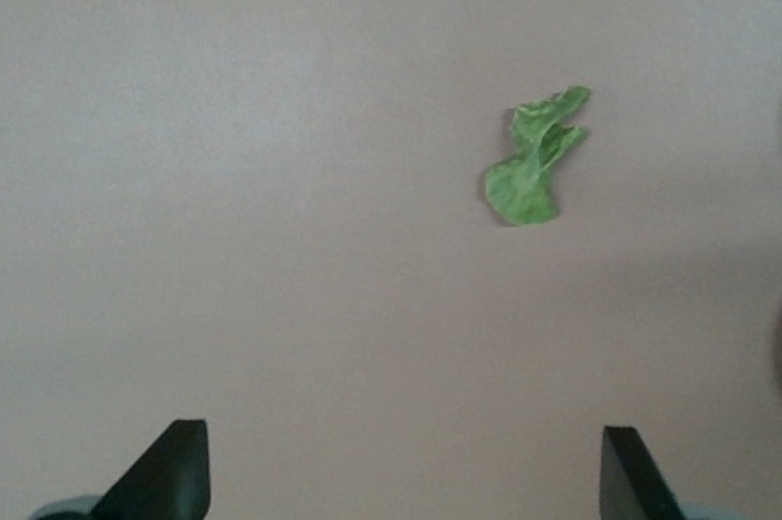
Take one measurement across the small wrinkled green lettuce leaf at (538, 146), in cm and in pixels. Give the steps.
Real size ≈ 11.8 cm
Opposite edges: (510, 223), (558, 95)
Size in the image = sqrt((558 - 510)^2 + (223 - 95)^2) = 137 px
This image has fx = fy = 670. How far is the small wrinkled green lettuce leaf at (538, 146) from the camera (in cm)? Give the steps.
Depth = focal length * real size / size in the image = 670 * 11.8 / 137 = 57.7 cm
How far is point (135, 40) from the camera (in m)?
0.593
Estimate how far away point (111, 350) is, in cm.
62.6
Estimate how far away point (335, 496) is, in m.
0.638
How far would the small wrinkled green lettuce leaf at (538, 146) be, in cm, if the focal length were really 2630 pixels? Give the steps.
Depth = focal length * real size / size in the image = 2630 * 11.8 / 137 = 226.5 cm
